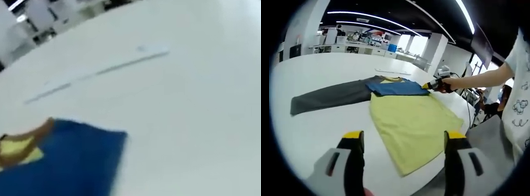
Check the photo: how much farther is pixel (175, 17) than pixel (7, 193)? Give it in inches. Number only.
10.2
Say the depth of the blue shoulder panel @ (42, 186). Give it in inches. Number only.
5.4
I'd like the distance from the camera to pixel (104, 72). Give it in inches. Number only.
11.1
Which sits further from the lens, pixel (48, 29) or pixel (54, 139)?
pixel (48, 29)
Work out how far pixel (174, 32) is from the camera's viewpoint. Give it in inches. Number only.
12.5
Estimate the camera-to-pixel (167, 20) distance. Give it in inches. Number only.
15.2
